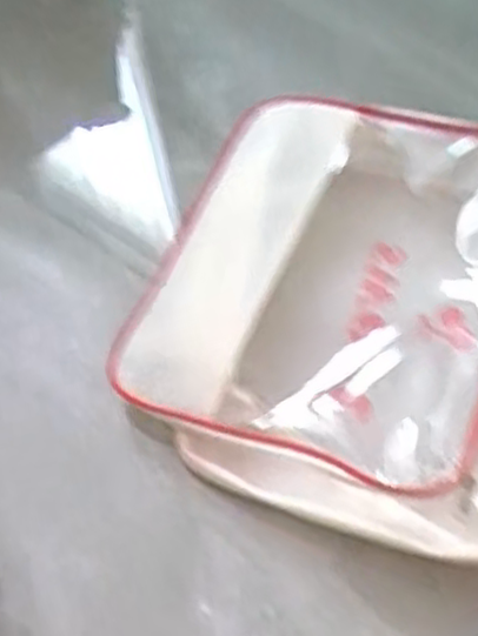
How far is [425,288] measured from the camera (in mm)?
665

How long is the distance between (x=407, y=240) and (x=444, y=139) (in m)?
0.10

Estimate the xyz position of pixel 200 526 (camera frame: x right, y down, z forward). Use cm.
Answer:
(-2.8, 15.8, 64.2)

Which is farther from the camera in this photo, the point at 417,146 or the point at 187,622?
the point at 417,146

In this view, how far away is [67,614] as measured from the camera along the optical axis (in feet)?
2.01

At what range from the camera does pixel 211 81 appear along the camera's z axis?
1280mm

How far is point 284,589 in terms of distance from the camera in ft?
2.01

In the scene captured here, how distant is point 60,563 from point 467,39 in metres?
0.80

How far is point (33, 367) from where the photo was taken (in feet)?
2.43

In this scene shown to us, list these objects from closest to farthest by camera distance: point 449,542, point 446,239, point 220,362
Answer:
1. point 449,542
2. point 220,362
3. point 446,239

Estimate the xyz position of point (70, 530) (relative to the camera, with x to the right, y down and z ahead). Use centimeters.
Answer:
(-12.8, 16.2, 65.2)

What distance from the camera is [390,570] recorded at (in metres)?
0.59

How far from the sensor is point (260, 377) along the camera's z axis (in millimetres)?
643

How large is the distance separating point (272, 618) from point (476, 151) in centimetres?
42.5

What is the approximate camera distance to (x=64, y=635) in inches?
23.85

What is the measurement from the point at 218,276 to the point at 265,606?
253mm

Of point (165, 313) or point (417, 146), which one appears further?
point (417, 146)

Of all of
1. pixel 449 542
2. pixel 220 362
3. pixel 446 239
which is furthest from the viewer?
pixel 446 239

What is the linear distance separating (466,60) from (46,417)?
69.4 centimetres

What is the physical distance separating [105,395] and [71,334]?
73mm

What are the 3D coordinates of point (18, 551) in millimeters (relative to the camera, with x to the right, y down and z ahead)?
(-164, 175, 644)

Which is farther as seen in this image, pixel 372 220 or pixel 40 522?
pixel 372 220

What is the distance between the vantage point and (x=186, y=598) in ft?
2.03
